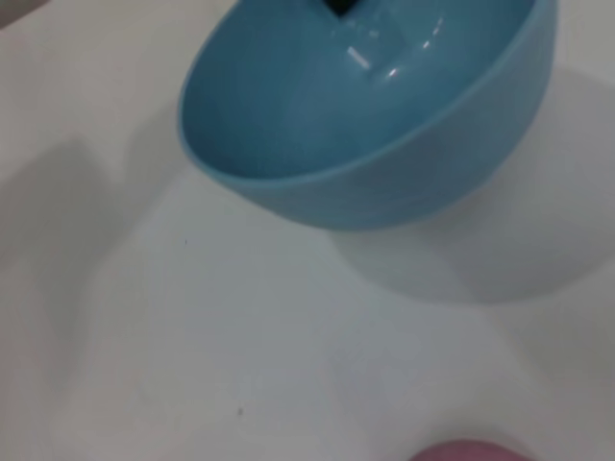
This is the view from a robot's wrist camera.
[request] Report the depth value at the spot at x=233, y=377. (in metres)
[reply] About 0.252 metres from the camera.
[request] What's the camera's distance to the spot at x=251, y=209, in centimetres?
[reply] Somewhere near 29.9 centimetres.
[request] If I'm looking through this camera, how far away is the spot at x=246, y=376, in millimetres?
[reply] Maybe 250 millimetres.
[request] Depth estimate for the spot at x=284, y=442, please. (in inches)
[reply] The depth is 9.0 inches.
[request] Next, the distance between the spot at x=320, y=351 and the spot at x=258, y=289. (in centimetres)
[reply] About 4.6 centimetres.
